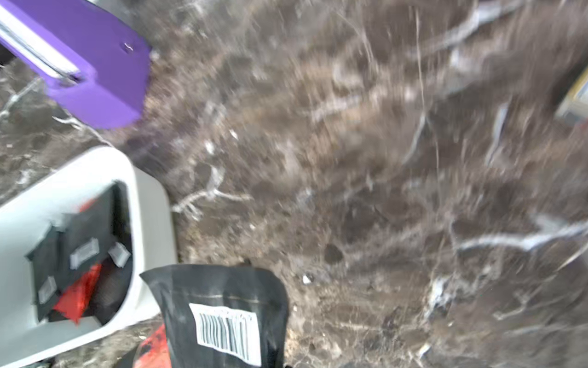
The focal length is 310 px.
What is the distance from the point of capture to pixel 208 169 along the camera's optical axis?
32.1 centimetres

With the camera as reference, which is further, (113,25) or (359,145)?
(113,25)

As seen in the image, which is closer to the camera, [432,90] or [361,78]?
[432,90]

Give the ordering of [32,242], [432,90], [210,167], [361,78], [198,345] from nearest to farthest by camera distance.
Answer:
[198,345], [432,90], [361,78], [210,167], [32,242]

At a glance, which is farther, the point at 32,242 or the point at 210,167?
the point at 32,242

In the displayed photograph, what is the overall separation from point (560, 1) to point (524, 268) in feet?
0.620

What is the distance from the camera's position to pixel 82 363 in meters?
0.308

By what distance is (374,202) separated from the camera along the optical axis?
25.8cm

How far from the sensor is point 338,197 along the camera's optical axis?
26.8 cm

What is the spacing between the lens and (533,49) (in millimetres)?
253

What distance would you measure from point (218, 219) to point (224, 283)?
20.3cm

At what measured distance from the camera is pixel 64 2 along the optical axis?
30.3cm

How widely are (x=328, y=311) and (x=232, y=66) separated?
0.257 meters

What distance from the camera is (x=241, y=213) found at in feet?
0.964

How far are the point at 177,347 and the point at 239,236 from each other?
17.1 centimetres

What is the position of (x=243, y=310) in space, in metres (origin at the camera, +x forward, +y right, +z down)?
(0.099, -0.017, 0.039)

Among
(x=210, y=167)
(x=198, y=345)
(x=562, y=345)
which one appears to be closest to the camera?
(x=198, y=345)

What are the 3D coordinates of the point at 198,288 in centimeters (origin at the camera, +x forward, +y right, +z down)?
(11.2, -3.6, 3.7)

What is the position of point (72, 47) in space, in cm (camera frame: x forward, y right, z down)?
(30.3, -22.7, -12.9)

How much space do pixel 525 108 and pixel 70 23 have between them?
1.357ft

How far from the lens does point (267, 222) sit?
284 millimetres

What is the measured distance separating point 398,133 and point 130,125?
0.313 meters

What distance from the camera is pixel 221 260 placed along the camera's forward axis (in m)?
0.288
